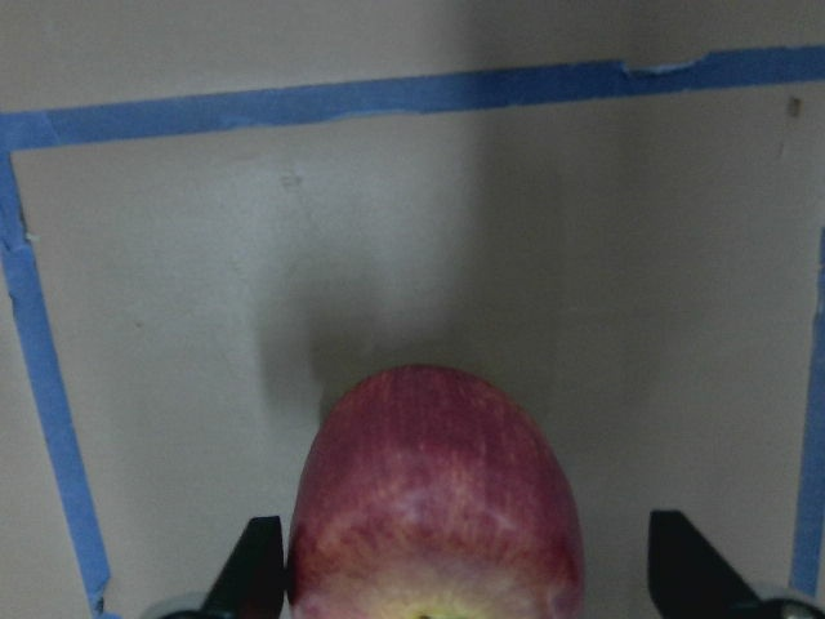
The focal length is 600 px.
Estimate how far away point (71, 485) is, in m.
0.189
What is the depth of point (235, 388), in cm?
18.2
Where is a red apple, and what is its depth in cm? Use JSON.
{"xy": [433, 497], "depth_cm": 13.2}
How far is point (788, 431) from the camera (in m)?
0.192
